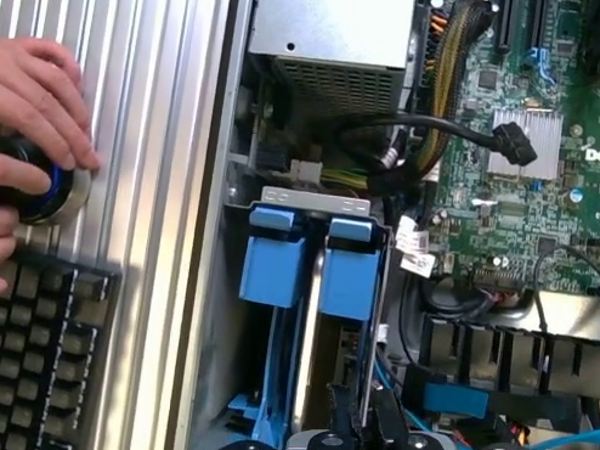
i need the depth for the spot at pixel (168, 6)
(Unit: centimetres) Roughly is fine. Around 38 centimetres.
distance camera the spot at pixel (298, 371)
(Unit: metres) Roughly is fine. 0.20 metres, roughly.
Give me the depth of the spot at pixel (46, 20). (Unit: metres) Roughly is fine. Approximately 0.39 metres.
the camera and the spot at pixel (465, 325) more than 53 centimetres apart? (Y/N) N
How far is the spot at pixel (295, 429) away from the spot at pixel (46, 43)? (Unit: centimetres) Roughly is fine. Around 32 centimetres, point to point.
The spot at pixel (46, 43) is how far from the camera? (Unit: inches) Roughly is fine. Around 14 inches.
